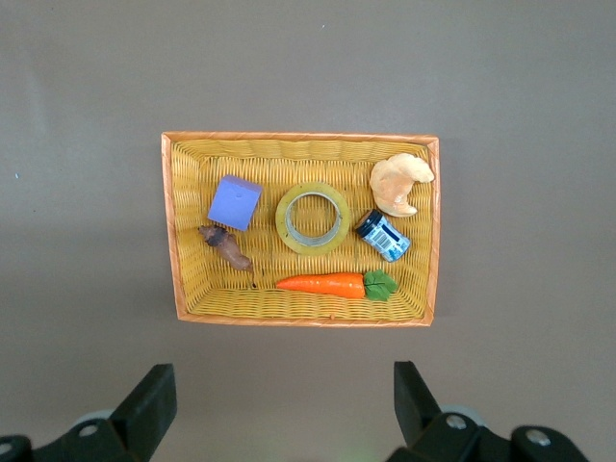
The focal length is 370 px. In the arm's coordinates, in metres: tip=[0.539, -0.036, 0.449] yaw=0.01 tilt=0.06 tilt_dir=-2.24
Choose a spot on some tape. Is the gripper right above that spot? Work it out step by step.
Tape: pixel (304, 244)
Going straight down, the gripper lands at: (311, 224)
Offset right in the image ≈ -0.010 m
Offset up in the image ≈ -0.026 m
Image right, in the arm's axes = (cos(yaw), sin(yaw)) = (cos(0.01), sin(0.01)) = (1.000, 0.010)
Image up, in the arm's axes = (-sin(yaw), cos(yaw)) = (-0.010, 1.000)
Move = offset right * image right + offset up * image up = -0.010 * (1.000, 0.010) + (-0.026) * (-0.010, 1.000) = (-0.010, -0.026) m
New position = tip + move = (0.539, -0.036) + (-0.010, -0.026) = (0.529, -0.062) m
Length of the move = sqrt((-0.010)^2 + (-0.026)^2) = 0.028 m
Lined up (within 0.02 m)? 0.028 >= 0.02, so no
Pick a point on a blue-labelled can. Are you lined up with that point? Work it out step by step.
Blue-labelled can: pixel (372, 228)
Going straight down, the gripper lands at: (311, 224)
Offset right in the image ≈ 0.092 m
Offset up in the image ≈ -0.001 m
Image right, in the arm's axes = (cos(yaw), sin(yaw)) = (cos(0.01), sin(0.01)) = (1.000, 0.010)
Image up, in the arm's axes = (-sin(yaw), cos(yaw)) = (-0.010, 1.000)
Move = offset right * image right + offset up * image up = 0.092 * (1.000, 0.010) + (-0.001) * (-0.010, 1.000) = (0.092, 0.000) m
New position = tip + move = (0.539, -0.036) + (0.092, 0.000) = (0.631, -0.036) m
Length of the move = sqrt(0.092^2 + 0.000^2) = 0.092 m
Lined up (within 0.02 m)? 0.092 >= 0.02, so no
